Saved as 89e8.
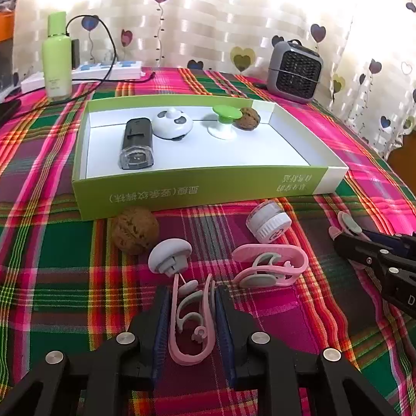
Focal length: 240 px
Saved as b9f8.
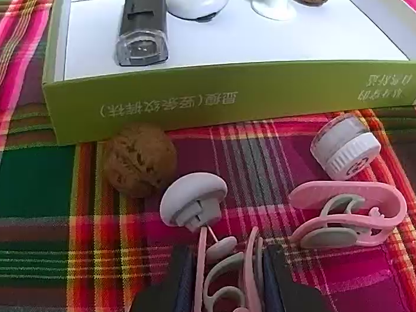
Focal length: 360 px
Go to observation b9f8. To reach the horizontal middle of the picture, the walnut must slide right.
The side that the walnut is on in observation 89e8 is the left.
